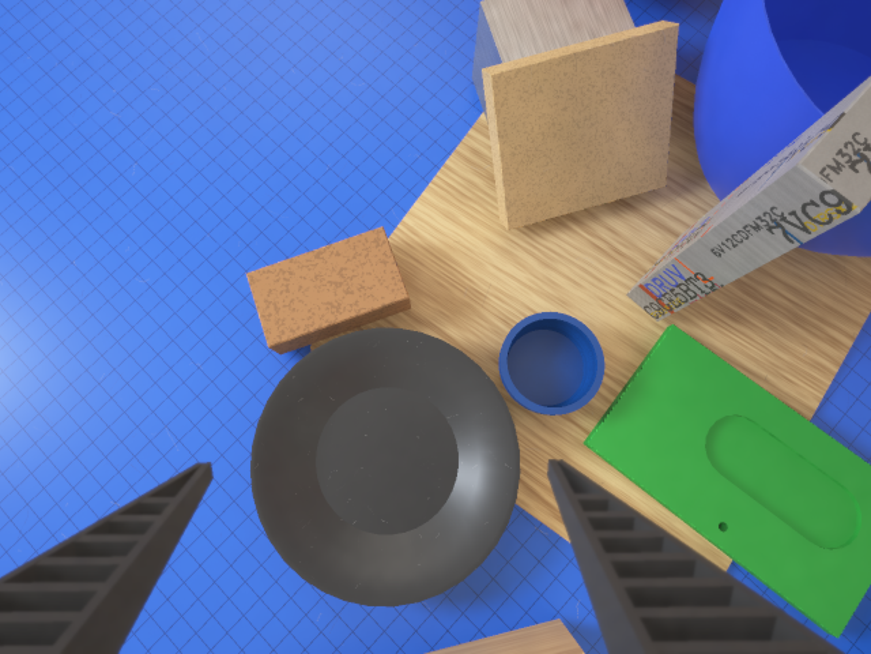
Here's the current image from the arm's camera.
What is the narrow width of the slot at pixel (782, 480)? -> Roughly 4 cm
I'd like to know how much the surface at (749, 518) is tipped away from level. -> Roughly 0°
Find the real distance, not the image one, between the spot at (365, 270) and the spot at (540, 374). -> Roughly 12 cm
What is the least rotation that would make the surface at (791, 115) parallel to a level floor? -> Roughly 89°
